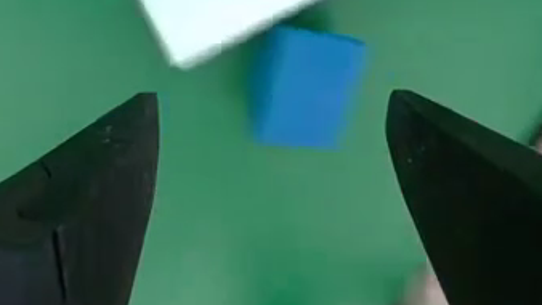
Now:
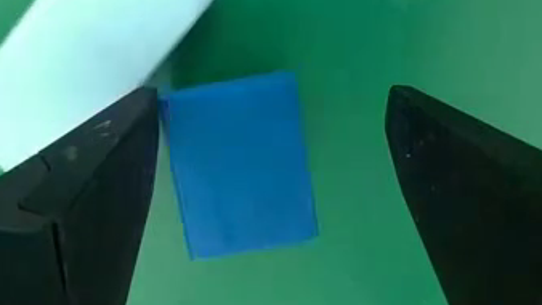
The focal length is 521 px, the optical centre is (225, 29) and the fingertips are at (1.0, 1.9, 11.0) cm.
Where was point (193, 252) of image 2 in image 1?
[262, 133]
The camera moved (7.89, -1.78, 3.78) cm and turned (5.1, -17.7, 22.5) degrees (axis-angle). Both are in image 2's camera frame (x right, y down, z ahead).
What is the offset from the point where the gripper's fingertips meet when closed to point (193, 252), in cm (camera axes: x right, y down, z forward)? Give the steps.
Match in image 1: (262, 133)
Lens distortion: small
Without the rotation = (262, 133) rotated by (-5.1, 17.7, -22.5) degrees = (484, 134)
Shift in x = 484 − 193 = 291 px
Pixels from centre = 484 − 225 = 259 px
Depth = (focal length × move right − pixels from centre × move ahead) / shift = (521 × 7.89 − 259 × 3.78) / 291 = (4110.69 − 979.02) / 291 = 3131.67 / 291 = 10.8 cm
Right of the camera = (x − centre x) × depth / focal length = (193 − 225) × 10.8 / 521 = -0.7 cm
Down from the camera = (y − centre y) × depth / focal length = (252 − 29) × 10.8 / 521 = 4.6 cm
Offset = (right, down, depth) − fingertips = (-0.7, 4.6, 10.8) − (1.0, 1.9, 11.0) = (-1.7, 2.7, -0.2) cm
Would the fingertips close on that exact spot? no
